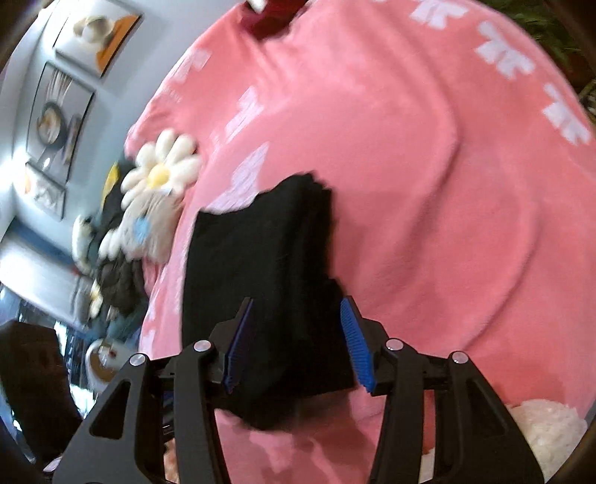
Between pixel column 474, row 287 and pixel column 336, row 154, which is at greater depth? Answer in a sentence.
=> Between pixel column 474, row 287 and pixel column 336, row 154, the one lying at greater depth is pixel column 336, row 154.
What depth would a depth sensor at the camera report for pixel column 177, row 156, in cm? Answer in a sentence.
=> Pixel column 177, row 156 lies at roughly 97.9 centimeters from the camera.
If you measured from the camera, would pixel column 348, row 385 or pixel column 184, row 240 be closer? Answer in a sentence.
=> When pixel column 348, row 385 and pixel column 184, row 240 are compared by distance to the camera, the closer is pixel column 348, row 385.
What is the depth value of pixel column 354, row 230, in cm? Answer in a sentence.
=> The distance from the camera to pixel column 354, row 230 comes out to 21.4 centimeters.
distance camera pixel column 139, row 169
Give it in cm. Tell me briefly.
=> The depth of pixel column 139, row 169 is 100.6 centimeters.
How far apart are pixel column 184, row 240 and pixel column 348, row 385 in real space, point to point, in cm? Answer in a sentence.
=> The distance from pixel column 184, row 240 to pixel column 348, row 385 is 55.0 centimeters.
